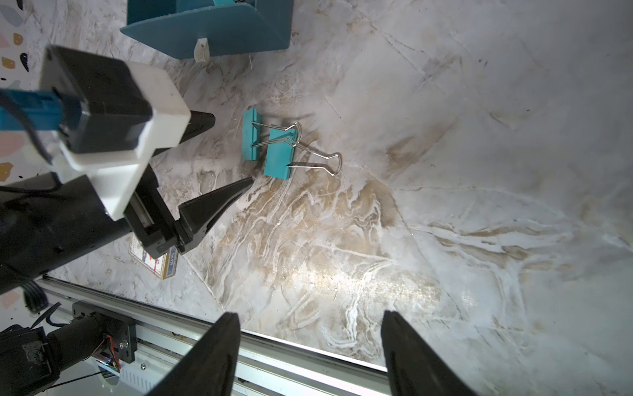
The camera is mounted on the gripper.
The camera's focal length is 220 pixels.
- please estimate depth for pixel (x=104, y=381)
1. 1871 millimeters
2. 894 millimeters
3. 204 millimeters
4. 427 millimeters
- 4
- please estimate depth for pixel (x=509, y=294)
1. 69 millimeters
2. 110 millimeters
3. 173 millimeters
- 3
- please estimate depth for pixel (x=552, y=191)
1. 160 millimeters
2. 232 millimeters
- 1
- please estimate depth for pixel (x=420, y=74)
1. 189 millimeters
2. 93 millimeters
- 1
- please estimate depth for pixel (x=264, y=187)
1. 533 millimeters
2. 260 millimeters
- 2
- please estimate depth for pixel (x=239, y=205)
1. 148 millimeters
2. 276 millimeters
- 2
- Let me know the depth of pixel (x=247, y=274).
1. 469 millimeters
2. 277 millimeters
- 2
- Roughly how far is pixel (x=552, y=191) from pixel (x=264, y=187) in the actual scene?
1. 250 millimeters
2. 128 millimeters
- 1
